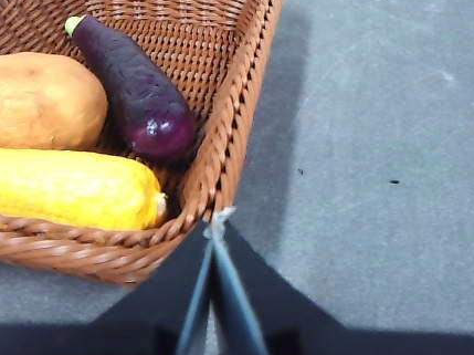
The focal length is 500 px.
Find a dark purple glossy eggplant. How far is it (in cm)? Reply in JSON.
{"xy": [133, 84], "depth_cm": 26.8}
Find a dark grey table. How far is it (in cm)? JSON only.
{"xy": [410, 92], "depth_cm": 34.9}
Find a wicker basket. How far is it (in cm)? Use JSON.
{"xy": [244, 48], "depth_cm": 29.1}
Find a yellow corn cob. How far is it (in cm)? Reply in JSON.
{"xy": [23, 185], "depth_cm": 21.7}
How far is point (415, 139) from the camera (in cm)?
31.2
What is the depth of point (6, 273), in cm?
24.3
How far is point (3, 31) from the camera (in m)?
0.333
